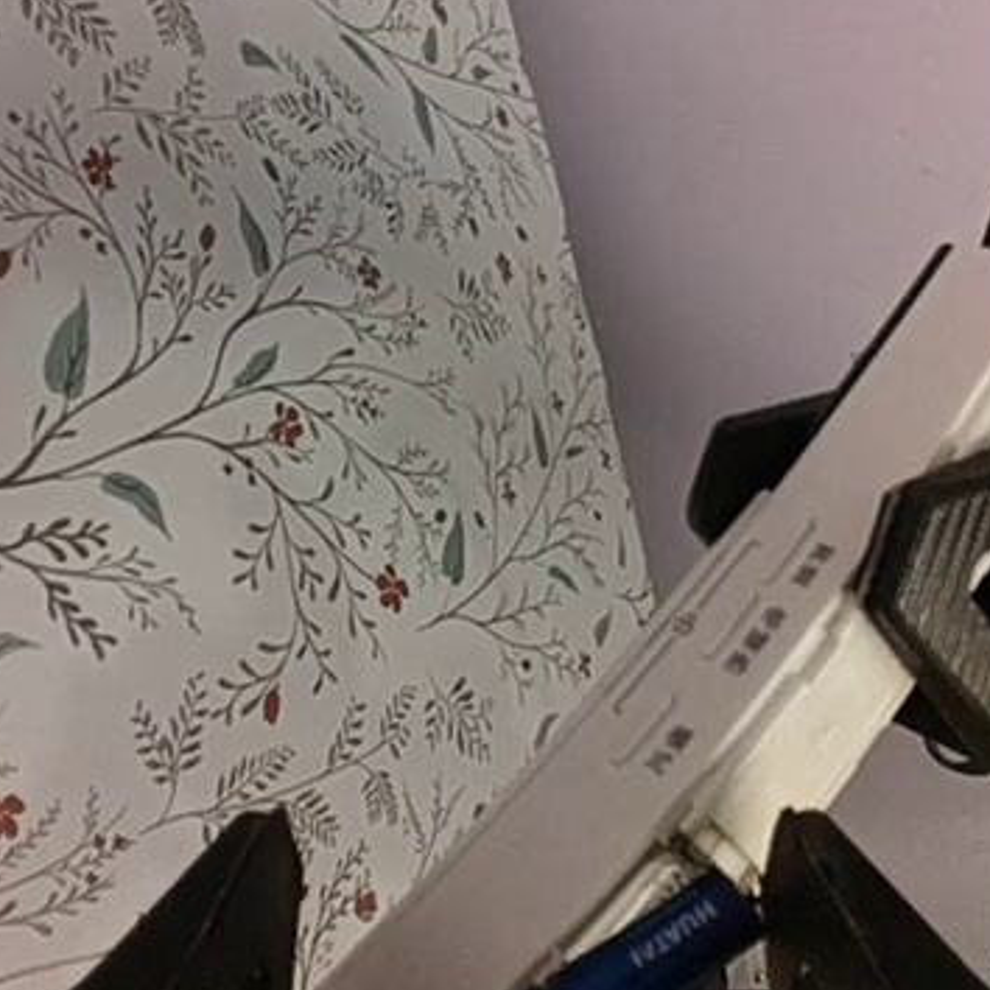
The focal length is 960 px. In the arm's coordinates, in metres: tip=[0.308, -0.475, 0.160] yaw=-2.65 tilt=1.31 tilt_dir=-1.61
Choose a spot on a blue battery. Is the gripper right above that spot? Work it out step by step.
Blue battery: at (627, 980)
Spot straight below the gripper: (532, 866)
Error right in the picture ≈ 0.005 m
Error up in the picture ≈ -0.013 m
Picture right, in the arm's axes = (cos(yaw), sin(yaw)) = (cos(-2.65), sin(-2.65)) = (-0.882, -0.472)
Picture up, in the arm's axes = (-sin(yaw), cos(yaw)) = (0.472, -0.882)
Move = error right × picture right + error up × picture up = 0.005 × (-0.882, -0.472) + (-0.013) × (0.472, -0.882) = (-0.011, 0.009) m
New position = tip + move = (0.308, -0.475) + (-0.011, 0.009) = (0.297, -0.466) m
Distance to move = √((-0.011)² + 0.009²) = 0.014 m
Lined up (within 0.02 m)? 0.014 < 0.02, so yes
